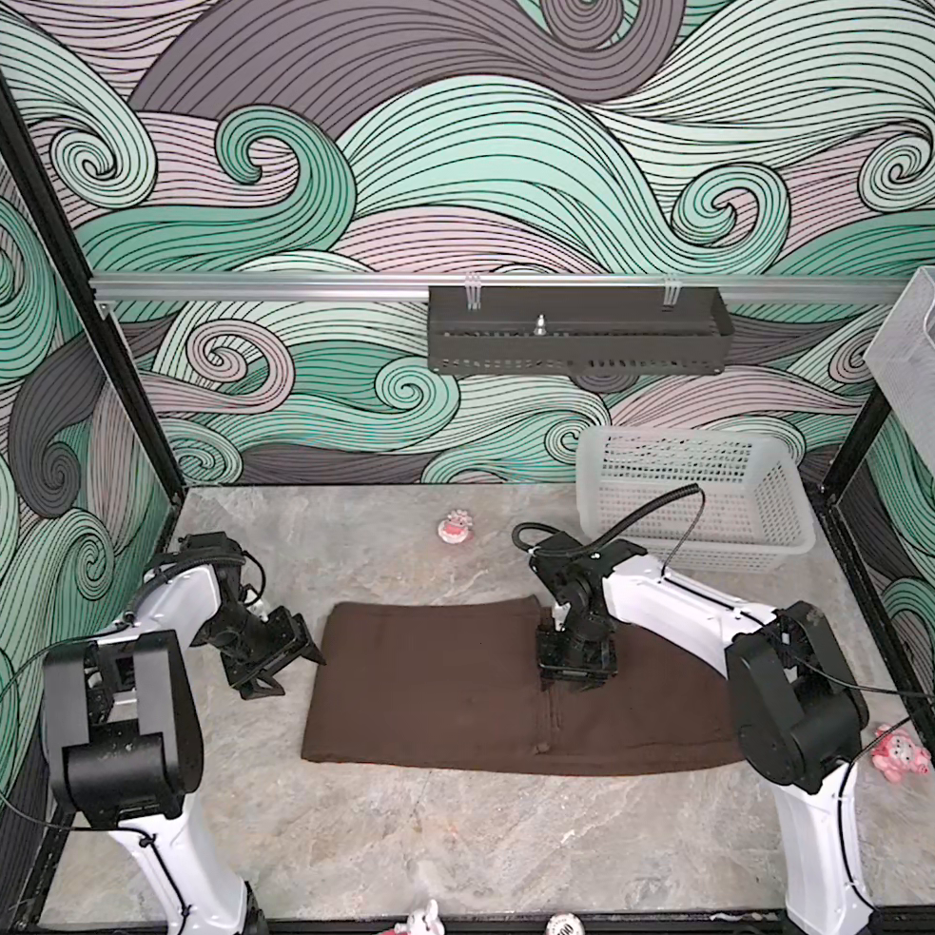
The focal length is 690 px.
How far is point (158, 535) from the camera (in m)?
1.233
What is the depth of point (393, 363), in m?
1.110
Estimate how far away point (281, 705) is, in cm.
97.2
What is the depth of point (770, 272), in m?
0.991
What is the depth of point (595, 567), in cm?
73.0
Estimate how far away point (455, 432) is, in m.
1.198
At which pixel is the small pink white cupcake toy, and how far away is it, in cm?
(457, 528), 114.8 cm
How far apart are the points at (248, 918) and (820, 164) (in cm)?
108.8
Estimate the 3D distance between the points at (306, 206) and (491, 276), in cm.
26.4
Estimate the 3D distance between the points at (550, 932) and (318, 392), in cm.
86.1
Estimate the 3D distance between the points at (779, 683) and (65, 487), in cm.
93.0
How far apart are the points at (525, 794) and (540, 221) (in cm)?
75.8
